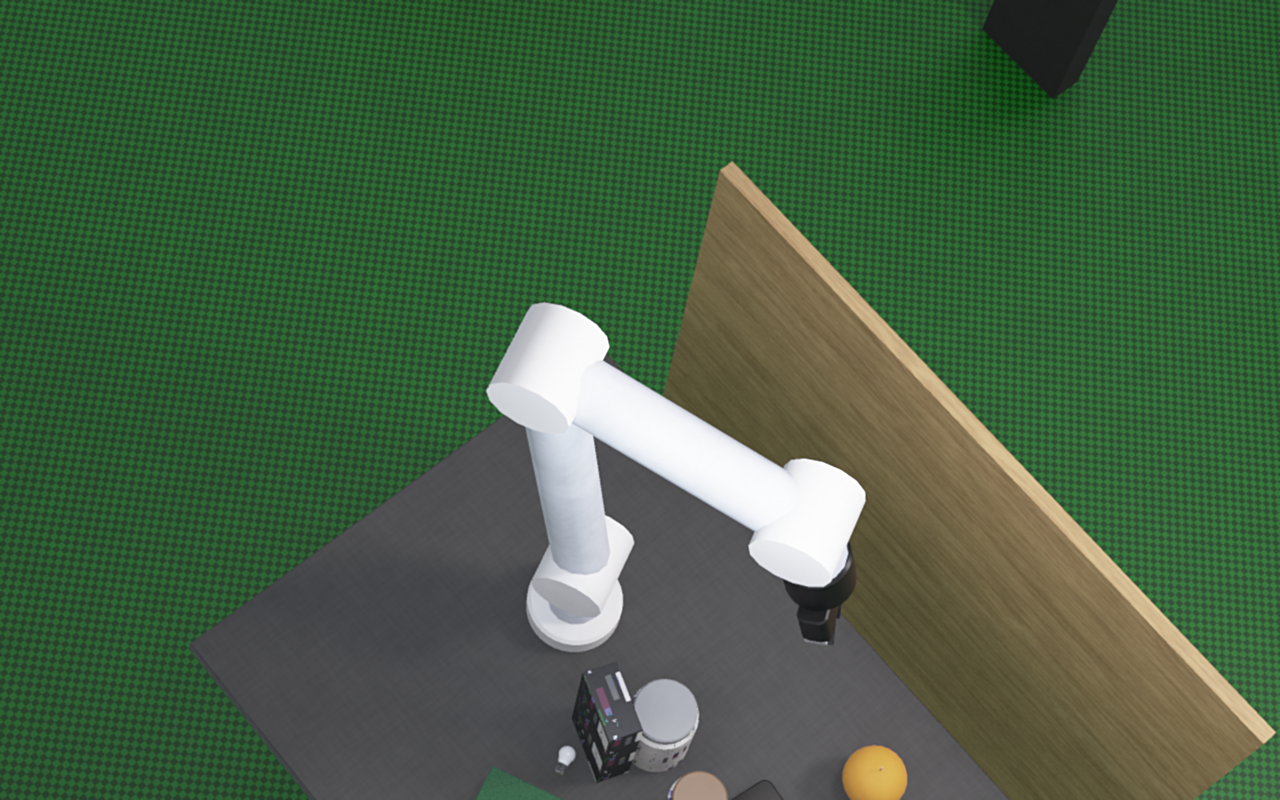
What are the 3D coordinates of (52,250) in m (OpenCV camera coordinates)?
(-0.975, -0.248, 3.803)

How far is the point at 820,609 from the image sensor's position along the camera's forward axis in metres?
2.333

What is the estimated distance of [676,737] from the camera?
2567 mm

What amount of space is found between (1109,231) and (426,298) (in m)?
1.199

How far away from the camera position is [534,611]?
270.5cm

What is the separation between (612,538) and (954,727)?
2.697 ft

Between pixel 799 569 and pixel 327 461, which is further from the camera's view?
pixel 327 461

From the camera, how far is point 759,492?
2.205 metres

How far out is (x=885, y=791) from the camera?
103.44 inches

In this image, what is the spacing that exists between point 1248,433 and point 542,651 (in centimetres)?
164.2

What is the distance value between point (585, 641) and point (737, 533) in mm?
246

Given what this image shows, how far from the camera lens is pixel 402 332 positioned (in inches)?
149.68

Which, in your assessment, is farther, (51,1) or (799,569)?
(51,1)

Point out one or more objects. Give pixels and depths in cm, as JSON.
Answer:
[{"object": "bulb", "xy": [564, 759], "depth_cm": 265.4}]

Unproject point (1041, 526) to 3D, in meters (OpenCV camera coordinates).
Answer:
(0.458, 0.144, 2.616)

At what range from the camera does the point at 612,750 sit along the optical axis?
8.350 feet

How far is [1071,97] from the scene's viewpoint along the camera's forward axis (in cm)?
411.9

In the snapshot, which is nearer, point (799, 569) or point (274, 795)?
point (799, 569)
